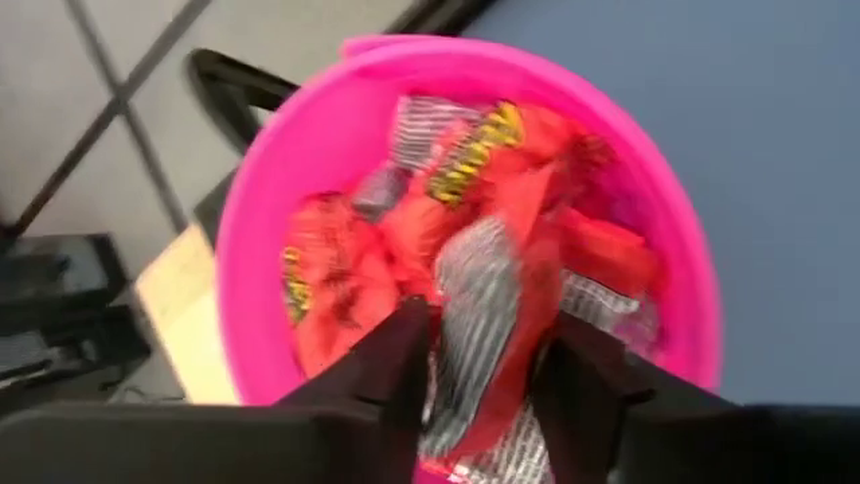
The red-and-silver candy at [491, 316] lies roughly 27 mm from the fingertips.
